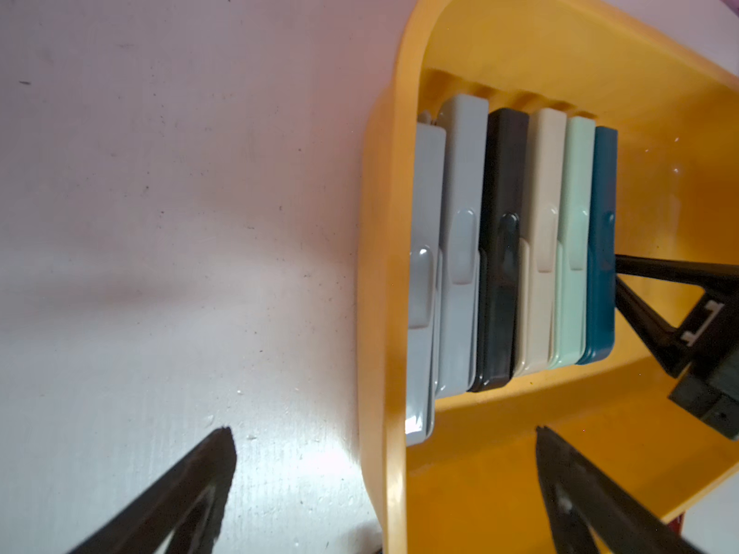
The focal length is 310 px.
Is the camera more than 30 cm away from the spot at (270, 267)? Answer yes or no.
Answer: no
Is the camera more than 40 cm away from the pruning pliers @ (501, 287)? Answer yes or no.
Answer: no
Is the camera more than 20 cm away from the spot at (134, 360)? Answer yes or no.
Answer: no
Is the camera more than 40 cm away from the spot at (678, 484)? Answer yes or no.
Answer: no
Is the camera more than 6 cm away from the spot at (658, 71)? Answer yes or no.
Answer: yes
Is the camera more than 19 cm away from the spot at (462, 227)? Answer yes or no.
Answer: no
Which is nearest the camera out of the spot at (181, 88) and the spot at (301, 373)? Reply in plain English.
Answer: the spot at (181, 88)
